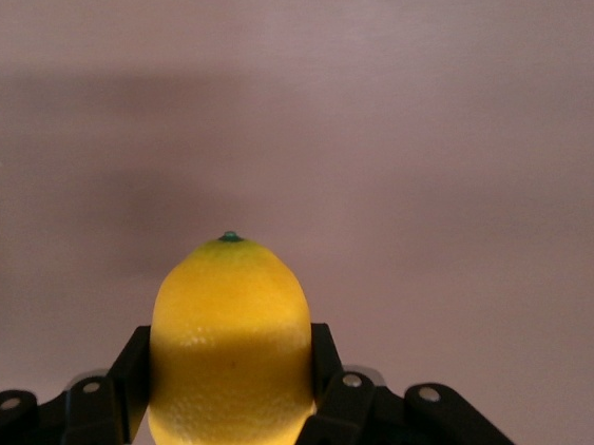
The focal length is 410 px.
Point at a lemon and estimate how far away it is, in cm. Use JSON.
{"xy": [231, 358], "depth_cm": 12.0}
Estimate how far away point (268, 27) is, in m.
0.292
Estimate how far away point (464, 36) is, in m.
0.294
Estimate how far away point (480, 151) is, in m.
0.321
